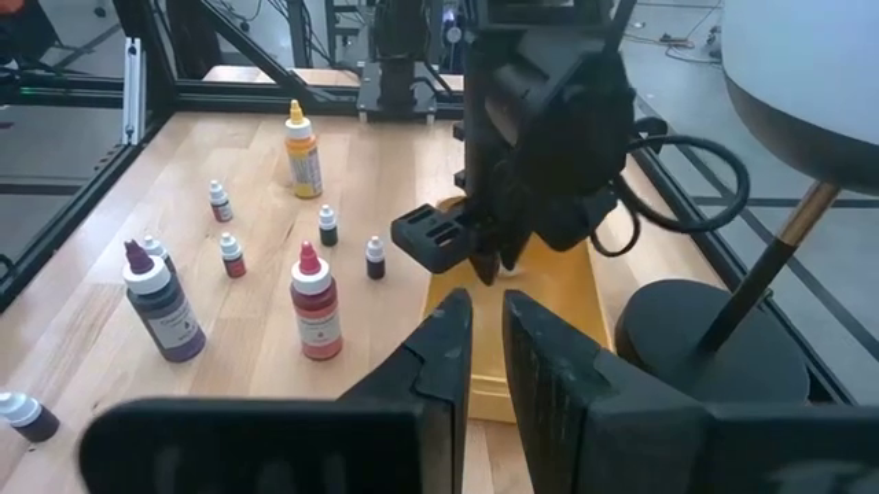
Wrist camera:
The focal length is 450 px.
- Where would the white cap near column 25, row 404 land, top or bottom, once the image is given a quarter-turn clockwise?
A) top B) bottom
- A) top
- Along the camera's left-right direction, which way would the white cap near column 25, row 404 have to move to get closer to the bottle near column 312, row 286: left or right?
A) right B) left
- A) right
